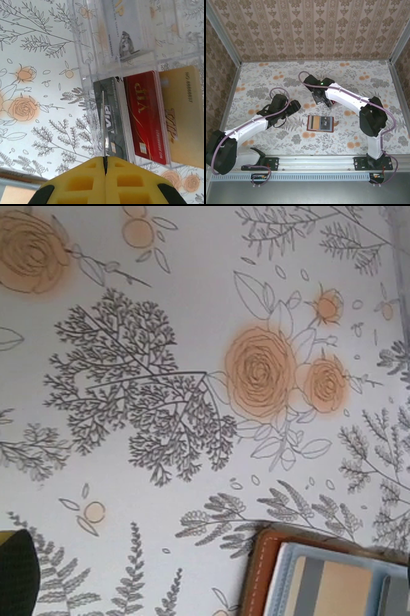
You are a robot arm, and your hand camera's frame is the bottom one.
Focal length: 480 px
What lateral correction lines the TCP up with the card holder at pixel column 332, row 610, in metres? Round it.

Right 0.05 metres

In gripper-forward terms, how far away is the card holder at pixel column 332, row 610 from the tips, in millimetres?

78 millimetres

